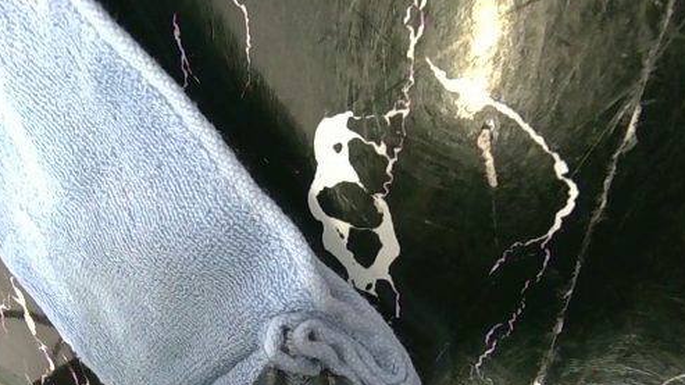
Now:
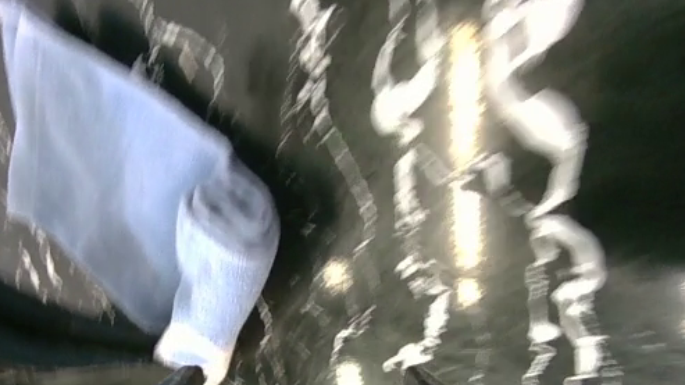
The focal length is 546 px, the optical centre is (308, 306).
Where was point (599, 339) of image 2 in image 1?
out of view
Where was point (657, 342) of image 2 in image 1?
out of view
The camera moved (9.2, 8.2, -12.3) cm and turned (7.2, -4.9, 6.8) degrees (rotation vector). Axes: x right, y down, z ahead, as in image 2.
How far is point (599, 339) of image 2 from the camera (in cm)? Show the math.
Same point in image 1: out of view, so can't triangulate
Estimated depth ≈ 17.7 cm
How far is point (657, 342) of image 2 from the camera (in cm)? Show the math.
Same point in image 1: out of view, so can't triangulate
Estimated depth ≈ 16.6 cm
